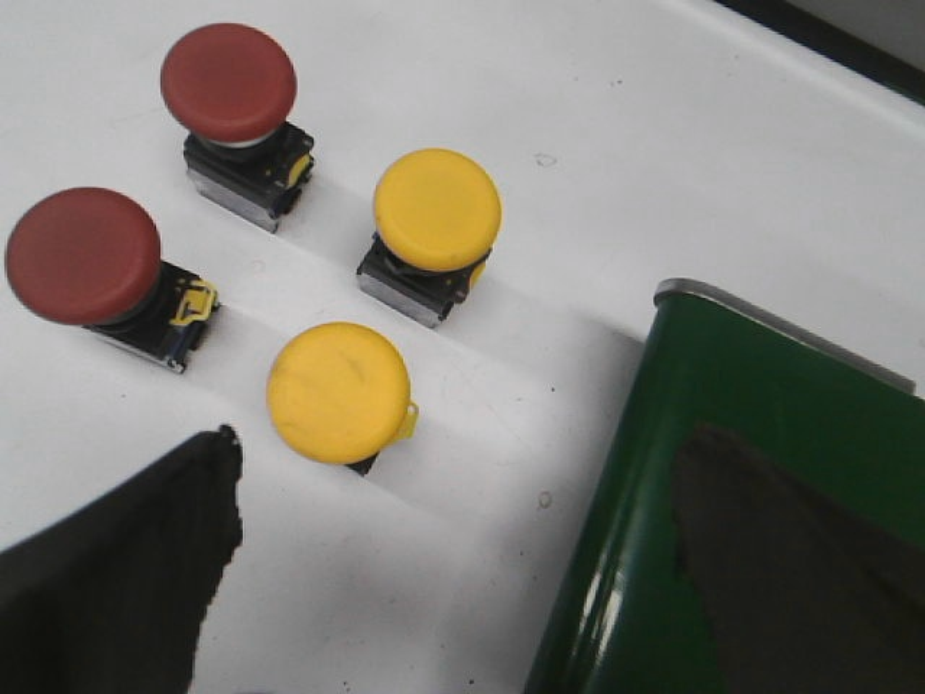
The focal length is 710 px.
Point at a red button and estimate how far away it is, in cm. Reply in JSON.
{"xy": [84, 249], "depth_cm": 18.9}
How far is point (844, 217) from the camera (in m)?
0.321
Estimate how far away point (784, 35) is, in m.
0.345
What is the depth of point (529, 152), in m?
0.303
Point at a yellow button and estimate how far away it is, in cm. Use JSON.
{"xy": [438, 203], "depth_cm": 20.9}
